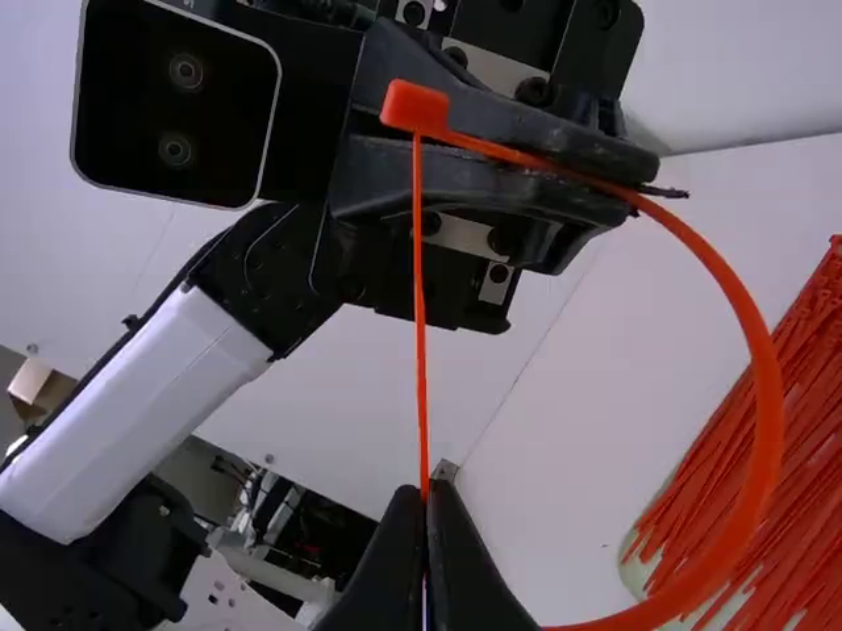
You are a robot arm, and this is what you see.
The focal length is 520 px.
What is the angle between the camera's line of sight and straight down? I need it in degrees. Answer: roughly 76 degrees
